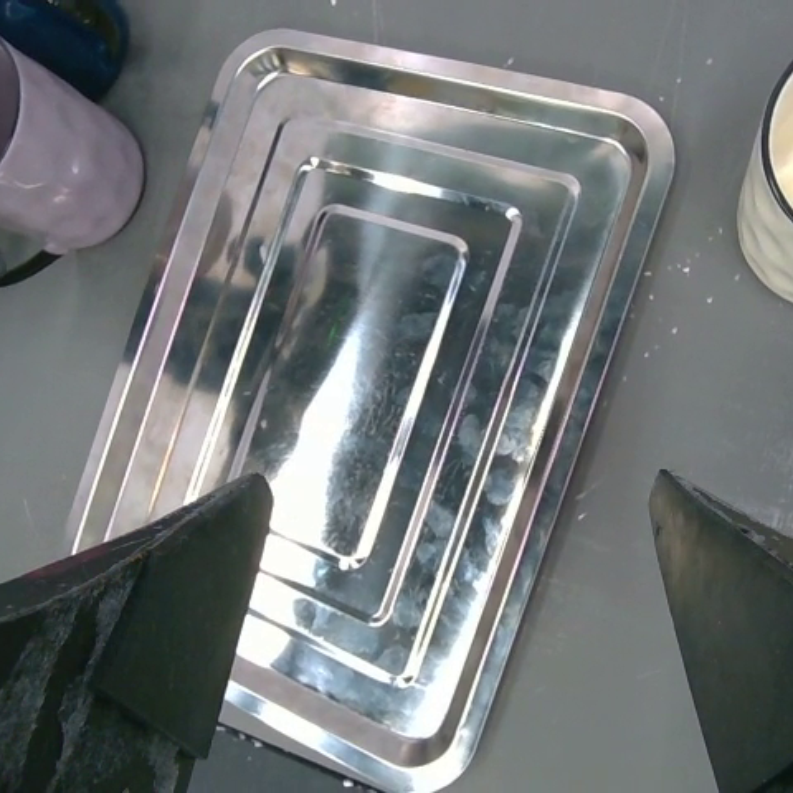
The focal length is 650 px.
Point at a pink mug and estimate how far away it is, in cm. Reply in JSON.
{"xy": [43, 166], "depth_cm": 31.7}
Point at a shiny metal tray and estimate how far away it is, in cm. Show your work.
Location: (385, 301)
Endpoints: (240, 727), (466, 64)
Apparent size = √((466 - 240)² + (727 - 64)²) = 700 px
True size ≈ 36.7 cm
Distance = focal length · true size / apparent size = 650 · 36.7 / 700 = 34.1 cm
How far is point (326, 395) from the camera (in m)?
0.342
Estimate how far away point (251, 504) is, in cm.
13.8
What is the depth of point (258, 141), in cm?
36.5
